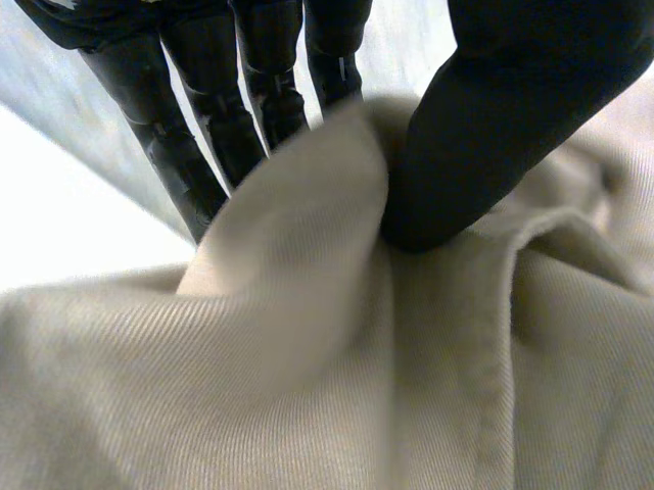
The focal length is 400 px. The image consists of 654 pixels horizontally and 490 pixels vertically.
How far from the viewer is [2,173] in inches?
16.66

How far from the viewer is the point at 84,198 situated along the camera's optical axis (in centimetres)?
45.4

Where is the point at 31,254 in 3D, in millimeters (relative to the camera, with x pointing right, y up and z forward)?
(-310, -7, 416)

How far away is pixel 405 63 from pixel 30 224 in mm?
488

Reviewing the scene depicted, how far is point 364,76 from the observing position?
52.8 cm

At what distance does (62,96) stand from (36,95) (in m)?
0.03

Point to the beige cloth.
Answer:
[308,388]

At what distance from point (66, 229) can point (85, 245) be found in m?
0.03

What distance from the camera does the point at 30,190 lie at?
0.43 meters

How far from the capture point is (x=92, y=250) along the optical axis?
1.430 feet

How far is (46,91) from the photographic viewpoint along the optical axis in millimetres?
459

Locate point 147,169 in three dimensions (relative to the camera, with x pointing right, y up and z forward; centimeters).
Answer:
(-22.9, 10.0, 50.6)

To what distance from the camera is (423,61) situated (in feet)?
1.77

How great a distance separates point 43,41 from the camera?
0.45 metres
